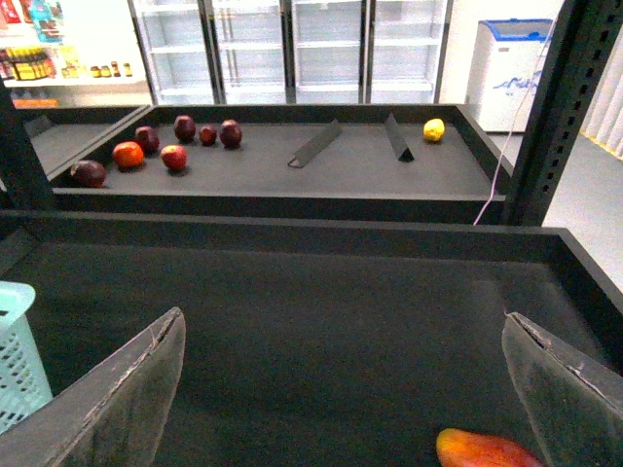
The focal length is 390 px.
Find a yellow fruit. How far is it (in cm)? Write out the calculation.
Location: (433, 129)
Endpoints: (434, 119), (434, 143)
Apparent size = 143 - 119 = 24 px
Real size ~ 8.3 cm
Distance = focal length * real size / apparent size = 390 * 8.3 / 24 = 134.9 cm
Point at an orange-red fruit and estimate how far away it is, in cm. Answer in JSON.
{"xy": [487, 450], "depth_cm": 42.9}
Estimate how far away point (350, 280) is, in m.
0.75
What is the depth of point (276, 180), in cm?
111.7
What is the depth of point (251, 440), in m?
0.49
